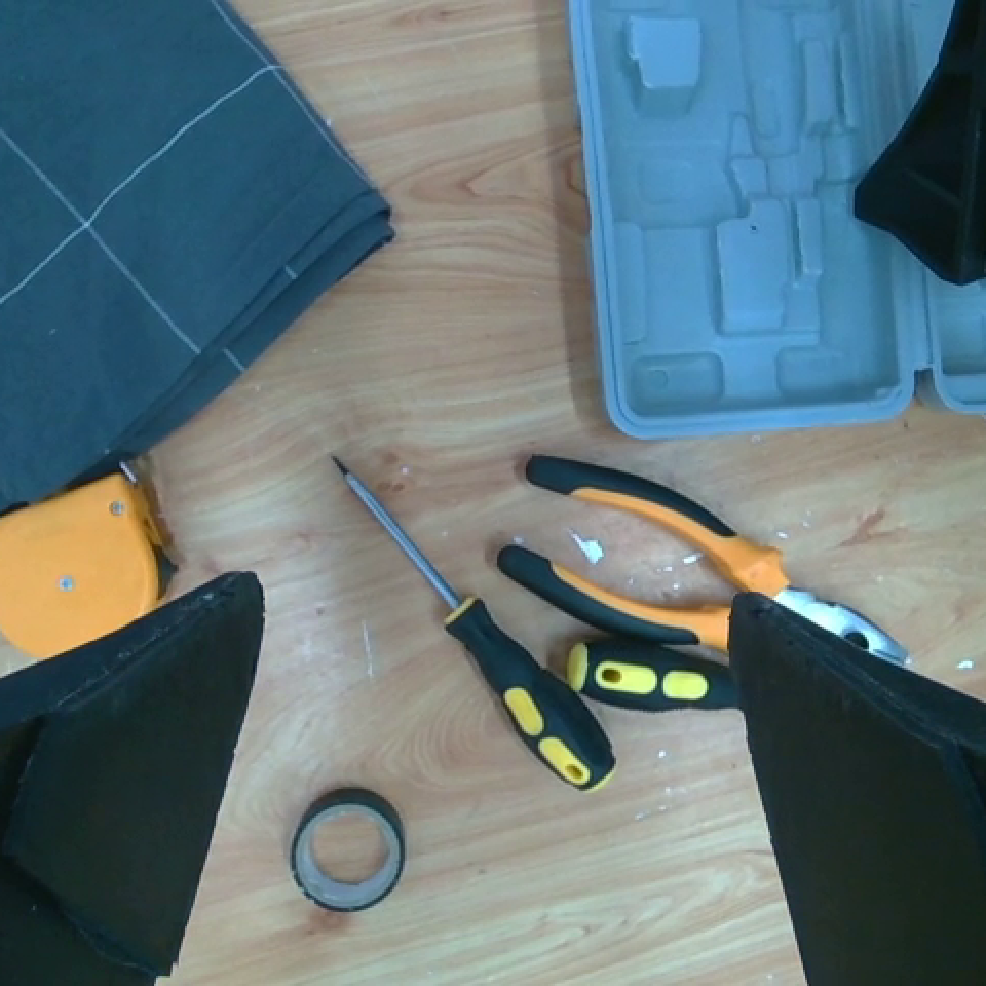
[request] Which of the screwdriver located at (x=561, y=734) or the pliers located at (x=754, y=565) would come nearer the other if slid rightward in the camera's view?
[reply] the screwdriver
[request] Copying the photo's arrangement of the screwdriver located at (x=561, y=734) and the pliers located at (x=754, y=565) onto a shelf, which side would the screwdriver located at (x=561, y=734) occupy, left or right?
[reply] left
